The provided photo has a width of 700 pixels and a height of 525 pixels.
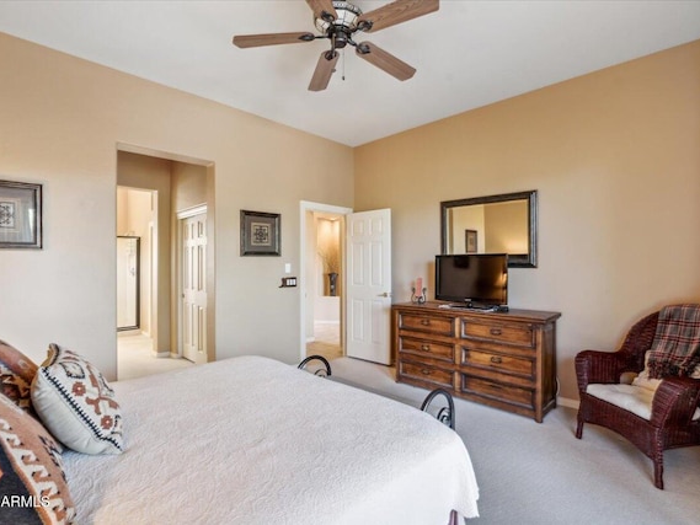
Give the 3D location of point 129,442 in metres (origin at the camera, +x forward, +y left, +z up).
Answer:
(1.41, 0.86, -0.70)

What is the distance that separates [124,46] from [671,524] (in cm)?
467

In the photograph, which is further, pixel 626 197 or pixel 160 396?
pixel 626 197

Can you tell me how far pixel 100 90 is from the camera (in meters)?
3.09

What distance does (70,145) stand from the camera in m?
2.95

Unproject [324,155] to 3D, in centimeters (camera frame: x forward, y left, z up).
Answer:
(495, 35, 147)

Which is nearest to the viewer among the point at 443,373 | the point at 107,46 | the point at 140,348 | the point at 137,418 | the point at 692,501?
the point at 137,418

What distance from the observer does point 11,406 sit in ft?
3.48

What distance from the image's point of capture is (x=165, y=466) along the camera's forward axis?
4.03 feet

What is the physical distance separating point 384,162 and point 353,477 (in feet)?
14.4

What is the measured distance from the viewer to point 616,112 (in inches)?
122

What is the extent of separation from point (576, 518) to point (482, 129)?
350 centimetres

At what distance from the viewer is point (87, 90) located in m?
3.03

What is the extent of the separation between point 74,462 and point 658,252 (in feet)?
12.8

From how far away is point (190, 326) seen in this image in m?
4.89

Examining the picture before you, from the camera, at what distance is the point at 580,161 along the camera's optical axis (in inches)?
129

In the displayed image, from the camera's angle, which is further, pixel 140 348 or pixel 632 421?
pixel 140 348

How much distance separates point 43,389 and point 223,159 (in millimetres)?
3077

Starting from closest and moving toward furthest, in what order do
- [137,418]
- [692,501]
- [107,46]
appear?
[137,418], [692,501], [107,46]

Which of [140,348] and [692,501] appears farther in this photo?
[140,348]

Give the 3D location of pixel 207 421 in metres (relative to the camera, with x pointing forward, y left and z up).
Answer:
(1.58, 0.62, -0.69)

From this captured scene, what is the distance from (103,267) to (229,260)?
3.75 ft

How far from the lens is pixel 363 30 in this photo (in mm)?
2142
